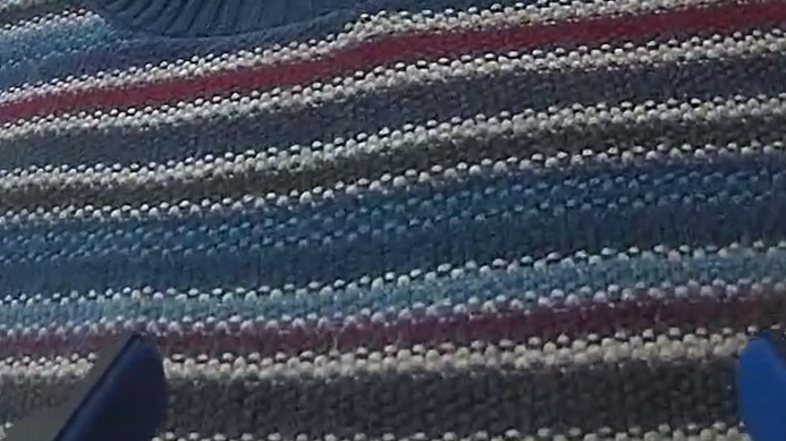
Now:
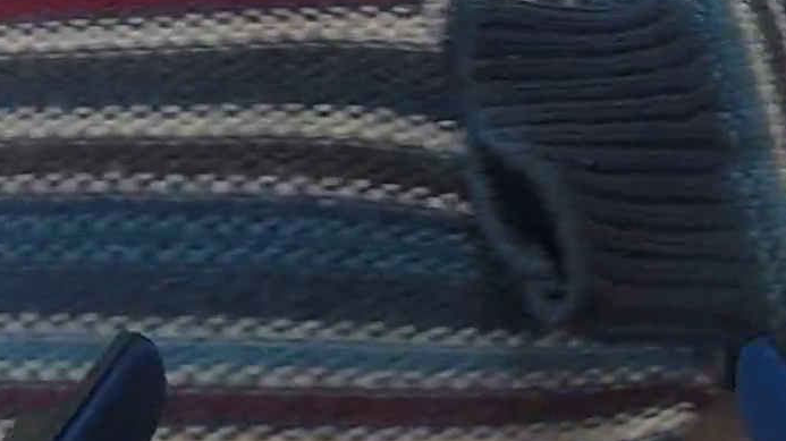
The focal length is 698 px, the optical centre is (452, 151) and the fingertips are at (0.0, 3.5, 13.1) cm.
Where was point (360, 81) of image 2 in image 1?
out of view
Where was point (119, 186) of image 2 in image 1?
[668, 154]
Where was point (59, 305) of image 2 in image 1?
[633, 240]
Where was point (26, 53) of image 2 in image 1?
[565, 68]
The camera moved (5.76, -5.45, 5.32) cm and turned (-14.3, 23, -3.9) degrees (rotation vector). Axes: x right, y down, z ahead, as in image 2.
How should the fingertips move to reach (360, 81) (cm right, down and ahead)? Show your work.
Same point in image 1: out of view, so can't triangulate
Depth ≈ 16.2 cm
Right of the camera = (x − centre x) × depth ÷ focal length = (360 − 452) × 16.2 ÷ 698 = -2.1 cm
Down from the camera = (y − centre y) × depth ÷ focal length = (81 − 151) × 16.2 ÷ 698 = -1.6 cm
From the fingertips = (right, down, depth) − fingertips = (-2.1, -1.6, 16.2) − (0.0, 3.5, 13.1) = (-2.1, -5.1, 3.1) cm
Between the fingers? no
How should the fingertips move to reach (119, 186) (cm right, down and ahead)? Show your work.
Same point in image 1: (668, 154)
Lens distortion: too large to triangulate
Depth ≈ 14.1 cm
Right of the camera ≈ -7.3 cm
Down from the camera ≈ 0.8 cm
From the fingertips = (right, down, depth) − fingertips = (-7.3, 0.8, 14.1) − (0.0, 3.5, 13.1) = (-7.3, -2.7, 1.0) cm
Between the fingers? no
